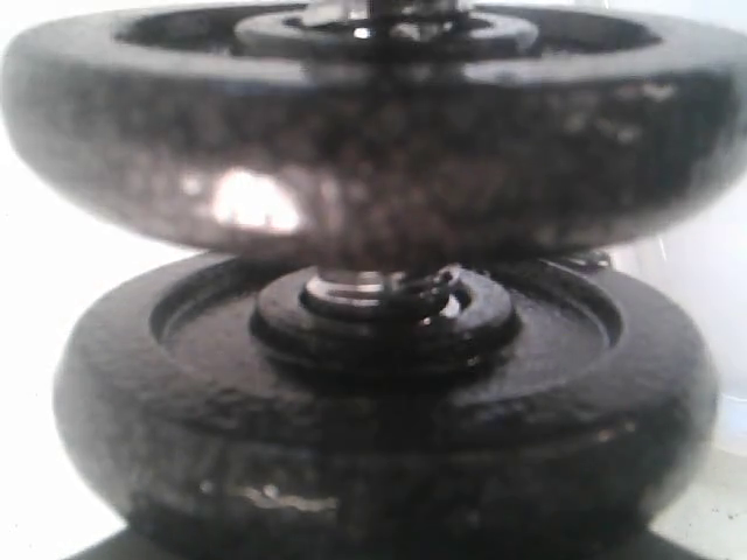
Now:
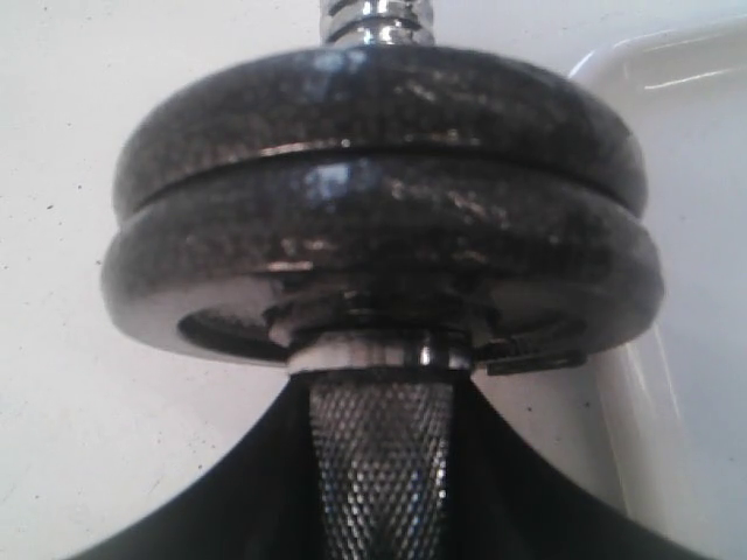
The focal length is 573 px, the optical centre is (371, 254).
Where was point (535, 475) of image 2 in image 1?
on the gripper
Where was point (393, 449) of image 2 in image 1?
out of view
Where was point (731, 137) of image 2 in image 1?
out of view
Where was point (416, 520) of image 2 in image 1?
out of view
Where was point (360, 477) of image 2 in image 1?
out of view
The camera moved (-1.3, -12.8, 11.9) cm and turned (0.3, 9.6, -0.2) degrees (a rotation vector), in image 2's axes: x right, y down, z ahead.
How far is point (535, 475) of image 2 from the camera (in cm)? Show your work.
Match in image 1: it moves with the camera, so can't triangulate
Estimated depth ≈ 7.2 cm
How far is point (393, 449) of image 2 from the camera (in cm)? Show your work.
Match in image 1: out of view, so can't triangulate
Estimated depth ≈ 7.8 cm
